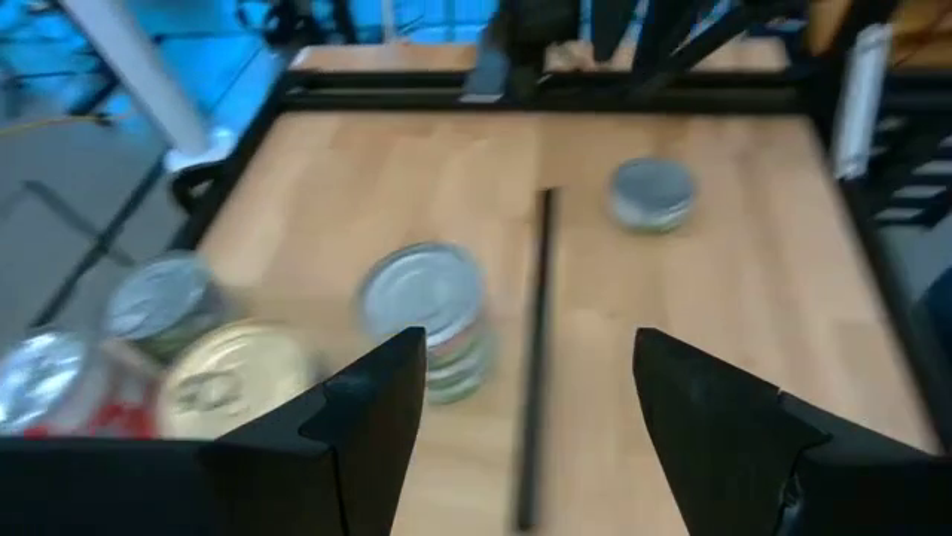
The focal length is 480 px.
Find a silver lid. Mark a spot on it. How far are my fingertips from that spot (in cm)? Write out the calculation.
Where the fingertips would meet: at (525, 357), depth: about 11.0 cm
Silver lid: at (424, 289), depth: about 33.0 cm
Forward = object depth - fingertip depth = 33.0 - 11.0 = 22.0 cm
Right of the fingertips: about -4.8 cm
Down from the fingertips: about -0.7 cm
Distance = sqrt(forward^2 + right^2 + down^2) = sqrt(22.0^2 + (-4.8)^2 + (-0.7)^2) = 22.5 cm
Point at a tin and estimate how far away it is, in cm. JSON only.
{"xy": [246, 367], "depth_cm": 26.8}
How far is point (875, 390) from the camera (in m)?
0.390
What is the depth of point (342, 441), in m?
0.062
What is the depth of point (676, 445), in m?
0.085
